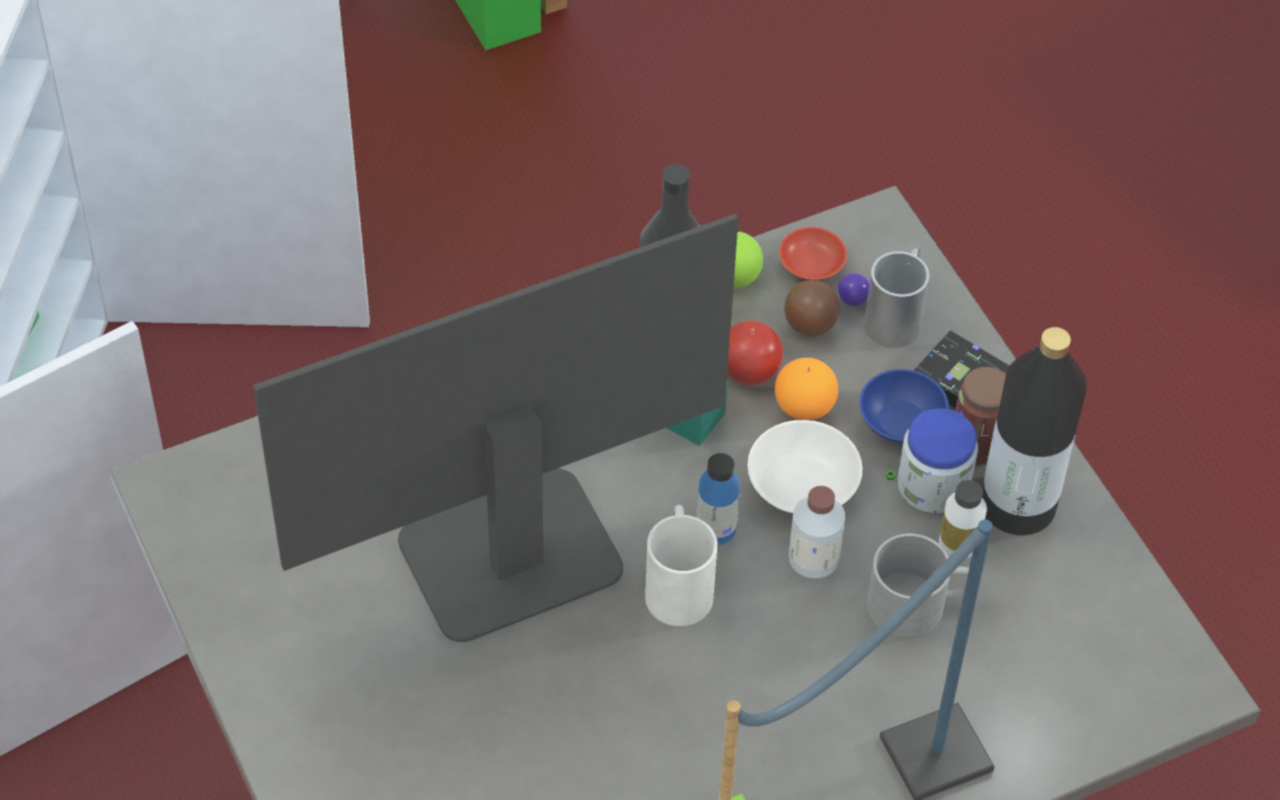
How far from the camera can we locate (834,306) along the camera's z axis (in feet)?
10.800

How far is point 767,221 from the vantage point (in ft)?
13.930

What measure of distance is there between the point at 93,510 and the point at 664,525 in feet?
2.585

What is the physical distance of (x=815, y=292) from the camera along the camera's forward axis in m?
3.285

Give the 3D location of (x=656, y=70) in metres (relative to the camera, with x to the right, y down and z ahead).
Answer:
(0.026, -0.525, 4.427)

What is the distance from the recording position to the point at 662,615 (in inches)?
121.22

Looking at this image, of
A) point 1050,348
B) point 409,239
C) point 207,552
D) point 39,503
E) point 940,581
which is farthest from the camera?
point 409,239

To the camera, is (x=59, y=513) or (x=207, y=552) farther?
(x=59, y=513)

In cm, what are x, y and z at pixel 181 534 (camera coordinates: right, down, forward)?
(-51.9, 15.2, 314.6)

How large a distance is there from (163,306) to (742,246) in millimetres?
1109

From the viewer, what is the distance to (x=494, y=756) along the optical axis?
2.986m

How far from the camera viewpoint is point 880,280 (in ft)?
10.870

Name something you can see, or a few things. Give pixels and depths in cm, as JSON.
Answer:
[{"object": "bowl", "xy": [813, 253], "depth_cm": 340.2}, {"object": "mug", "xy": [680, 569], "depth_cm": 312.6}]

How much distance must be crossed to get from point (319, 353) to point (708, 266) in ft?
4.356

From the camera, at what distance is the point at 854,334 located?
3.334 meters

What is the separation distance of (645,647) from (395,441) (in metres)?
0.405

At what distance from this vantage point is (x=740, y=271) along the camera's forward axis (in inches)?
131.01

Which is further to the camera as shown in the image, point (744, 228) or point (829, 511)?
point (744, 228)
